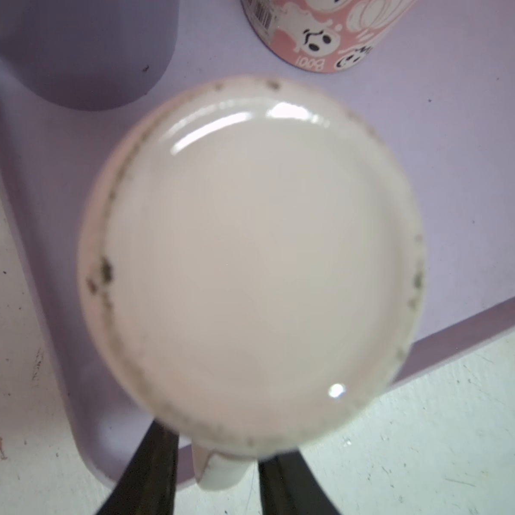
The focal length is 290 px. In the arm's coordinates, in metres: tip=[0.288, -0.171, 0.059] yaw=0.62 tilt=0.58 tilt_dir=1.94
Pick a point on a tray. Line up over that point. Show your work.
Tray: pixel (490, 88)
Where the gripper would land: (198, 372)
Gap right in the picture ≈ 0.176 m
Gap up in the picture ≈ 0.150 m
Picture right, in the arm's axes = (cos(yaw), sin(yaw)) = (cos(0.62), sin(0.62)) = (0.814, 0.581)
Picture up, in the arm's axes = (-sin(yaw), cos(yaw)) = (-0.581, 0.814)
Move = gap right × picture right + gap up × picture up = 0.176 × (0.814, 0.581) + 0.150 × (-0.581, 0.814) = (0.056, 0.224) m
New position = tip + move = (0.288, -0.171) + (0.056, 0.224) = (0.344, 0.053) m
Length of the move = √(0.056² + 0.224²) = 0.231 m
Already lined up (within 0.02 m)? 0.231 ≥ 0.02, so no
